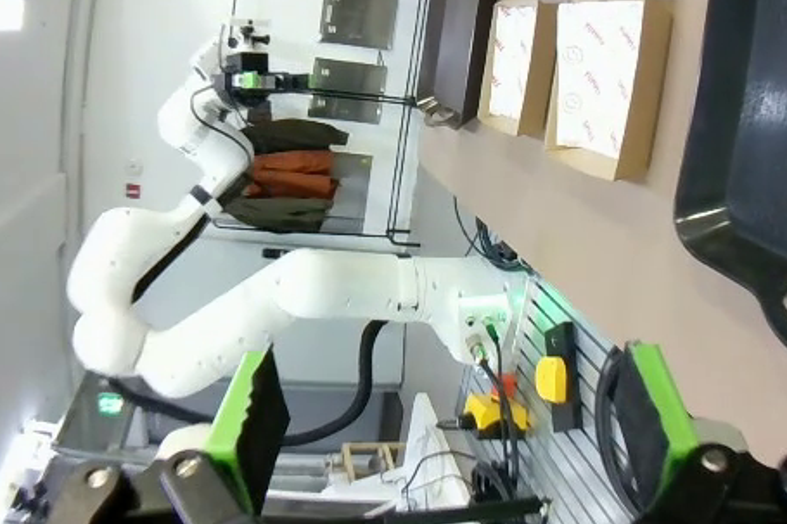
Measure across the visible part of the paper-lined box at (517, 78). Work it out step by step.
Physical size ≈ 14.6 cm
Opposite edges: (510, 134), (529, 0)
Size in pixels = √((529 − 510)² + (134 − 0)²) = 135 px
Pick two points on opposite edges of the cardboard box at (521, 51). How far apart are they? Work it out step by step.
Physical size ≈ 14.6 cm
Opposite edges: (509, 134), (529, 0)
Size in pixels = √((529 − 509)² + (134 − 0)²) = 135 px
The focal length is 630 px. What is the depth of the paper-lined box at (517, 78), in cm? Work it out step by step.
Distance = focal length × physical size ÷ size in pixels = 630 × 14.6 ÷ 135 = 68.1 cm
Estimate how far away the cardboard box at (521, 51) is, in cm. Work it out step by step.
Distance = focal length × physical size ÷ size in pixels = 630 × 14.6 ÷ 135 = 68.1 cm
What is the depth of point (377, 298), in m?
0.992
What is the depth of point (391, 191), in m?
4.646
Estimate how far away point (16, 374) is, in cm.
301.8
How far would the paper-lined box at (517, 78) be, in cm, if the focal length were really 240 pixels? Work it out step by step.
Distance = focal length × physical size ÷ size in pixels = 240 × 14.6 ÷ 135 = 26.0 cm
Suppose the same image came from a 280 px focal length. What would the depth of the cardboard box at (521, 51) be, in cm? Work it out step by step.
Distance = focal length × physical size ÷ size in pixels = 280 × 14.6 ÷ 135 = 30.3 cm
